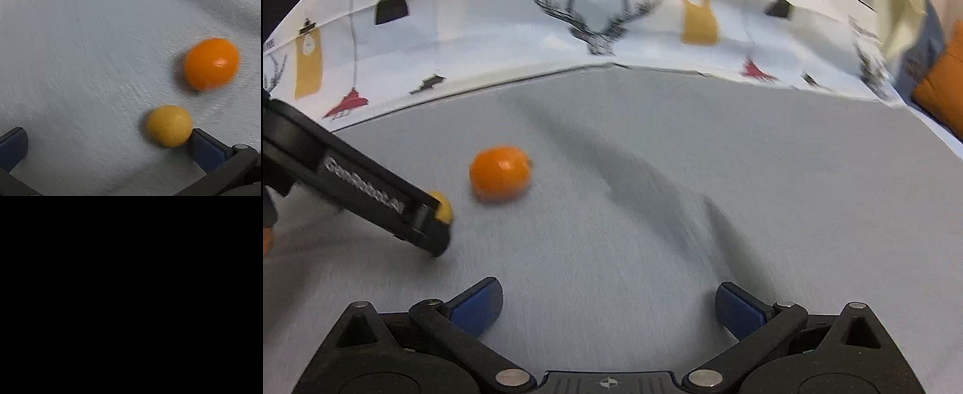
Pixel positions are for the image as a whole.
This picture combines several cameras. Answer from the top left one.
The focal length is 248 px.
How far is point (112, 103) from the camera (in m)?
0.16
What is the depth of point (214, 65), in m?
0.14
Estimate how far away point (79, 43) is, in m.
0.18
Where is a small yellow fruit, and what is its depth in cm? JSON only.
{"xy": [170, 125], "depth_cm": 13.6}
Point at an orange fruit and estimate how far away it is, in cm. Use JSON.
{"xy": [211, 67], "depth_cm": 14.4}
